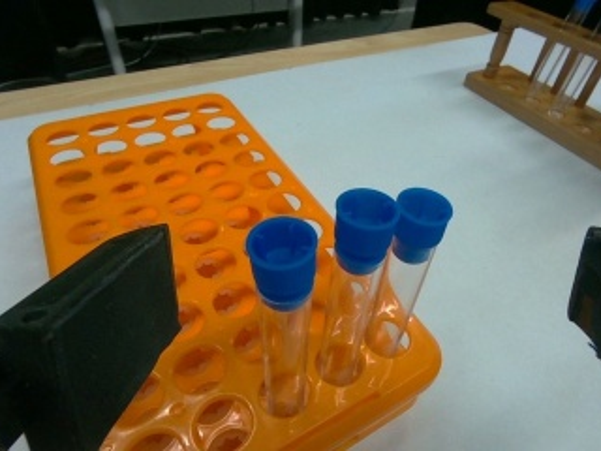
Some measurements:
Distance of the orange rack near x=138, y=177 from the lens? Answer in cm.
~22.9 cm
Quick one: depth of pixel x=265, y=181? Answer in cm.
~23.2 cm
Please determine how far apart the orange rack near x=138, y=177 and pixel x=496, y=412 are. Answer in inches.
~8.6 in
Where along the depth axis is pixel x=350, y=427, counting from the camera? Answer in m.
~0.139 m
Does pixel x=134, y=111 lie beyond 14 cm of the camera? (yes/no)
yes
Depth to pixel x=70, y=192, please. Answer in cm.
~21.8 cm
